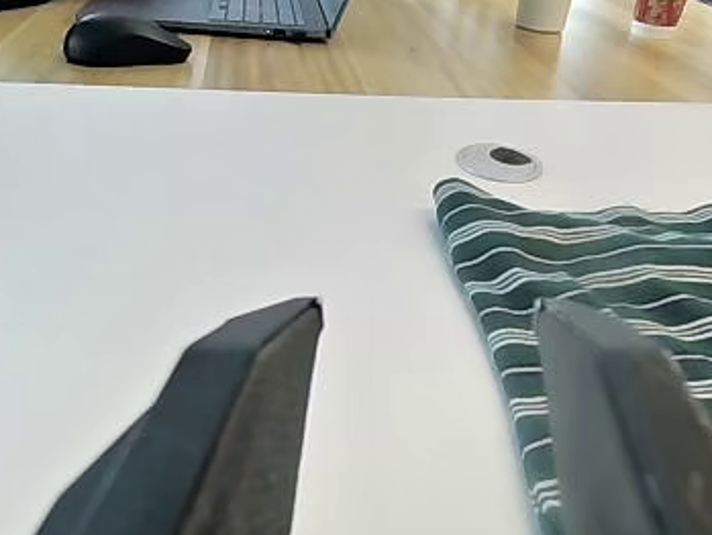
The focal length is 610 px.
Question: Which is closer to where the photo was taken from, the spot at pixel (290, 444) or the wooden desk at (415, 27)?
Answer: the spot at pixel (290, 444)

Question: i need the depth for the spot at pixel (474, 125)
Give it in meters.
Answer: 0.408 m

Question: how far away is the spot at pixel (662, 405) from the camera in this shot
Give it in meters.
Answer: 0.064 m

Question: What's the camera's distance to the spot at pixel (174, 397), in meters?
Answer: 0.069 m

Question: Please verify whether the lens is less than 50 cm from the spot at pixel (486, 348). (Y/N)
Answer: Y

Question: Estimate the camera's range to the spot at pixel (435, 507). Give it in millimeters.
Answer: 188 mm

